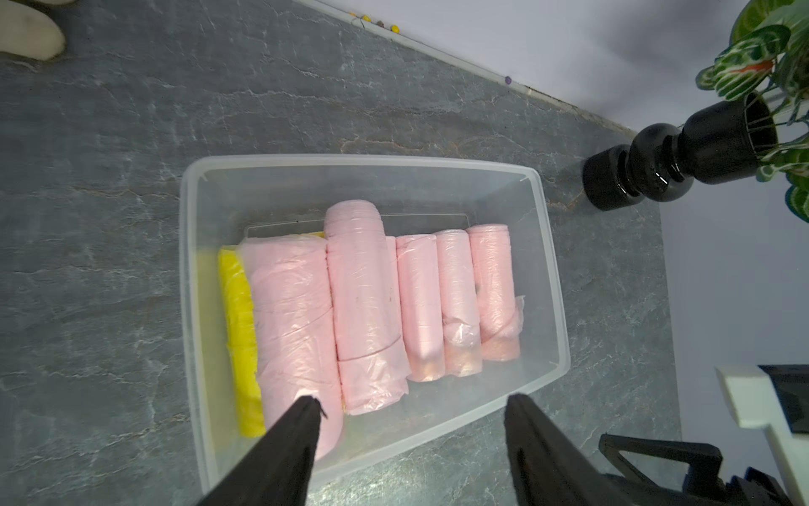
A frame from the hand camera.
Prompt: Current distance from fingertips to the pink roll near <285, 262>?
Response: 12.9cm

